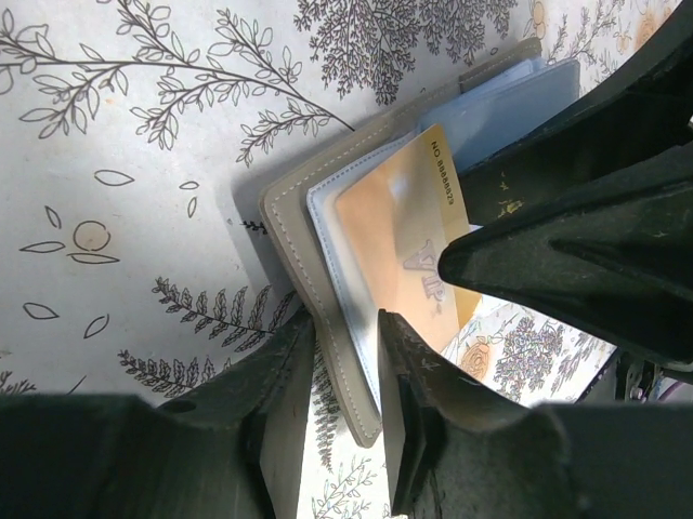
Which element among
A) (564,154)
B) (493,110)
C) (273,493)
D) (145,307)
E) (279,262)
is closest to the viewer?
(273,493)

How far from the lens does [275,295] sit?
5.62 inches

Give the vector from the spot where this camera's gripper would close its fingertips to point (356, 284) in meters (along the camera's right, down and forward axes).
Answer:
(0.003, -0.012, 0.001)

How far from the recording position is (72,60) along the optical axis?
9.7 cm

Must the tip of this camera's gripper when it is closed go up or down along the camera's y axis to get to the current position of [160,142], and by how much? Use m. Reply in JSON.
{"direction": "up", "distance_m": 0.048}

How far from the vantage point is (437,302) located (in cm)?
18.1

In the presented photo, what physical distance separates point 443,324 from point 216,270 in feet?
0.322

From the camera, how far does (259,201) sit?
129 mm

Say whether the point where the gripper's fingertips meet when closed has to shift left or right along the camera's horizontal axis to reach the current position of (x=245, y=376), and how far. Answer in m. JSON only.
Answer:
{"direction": "left", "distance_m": 0.020}

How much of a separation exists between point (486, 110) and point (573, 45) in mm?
101

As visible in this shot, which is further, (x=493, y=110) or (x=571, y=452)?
(x=493, y=110)

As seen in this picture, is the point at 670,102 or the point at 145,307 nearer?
the point at 145,307

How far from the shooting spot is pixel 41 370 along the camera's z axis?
10.4cm

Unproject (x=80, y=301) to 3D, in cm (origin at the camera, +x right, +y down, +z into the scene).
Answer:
(-6.1, 1.0, 10.7)

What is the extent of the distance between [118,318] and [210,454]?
79mm

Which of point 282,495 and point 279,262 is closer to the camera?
point 282,495

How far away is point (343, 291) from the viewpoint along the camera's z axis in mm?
146

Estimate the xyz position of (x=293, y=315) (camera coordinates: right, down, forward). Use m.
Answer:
(-0.017, 0.018, 0.149)

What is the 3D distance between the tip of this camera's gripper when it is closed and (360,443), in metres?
0.051

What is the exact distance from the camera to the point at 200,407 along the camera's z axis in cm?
7.2

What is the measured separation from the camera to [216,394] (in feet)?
0.260

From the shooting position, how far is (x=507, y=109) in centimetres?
19.2

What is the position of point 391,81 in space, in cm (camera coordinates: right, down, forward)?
(1.5, -6.1, 15.9)

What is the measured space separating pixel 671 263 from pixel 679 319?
0.88 inches

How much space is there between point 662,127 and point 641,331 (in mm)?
69

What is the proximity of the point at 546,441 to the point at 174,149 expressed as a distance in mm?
108

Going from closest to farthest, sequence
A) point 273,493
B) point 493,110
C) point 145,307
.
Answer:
point 273,493 → point 145,307 → point 493,110
